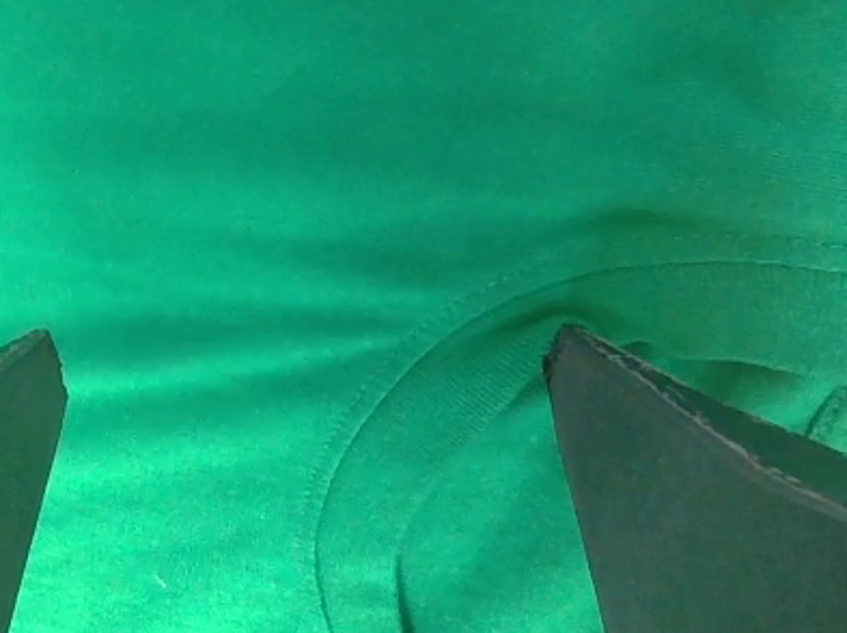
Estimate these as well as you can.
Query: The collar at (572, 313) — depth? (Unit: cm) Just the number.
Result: 14.5
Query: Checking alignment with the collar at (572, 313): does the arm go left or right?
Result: right
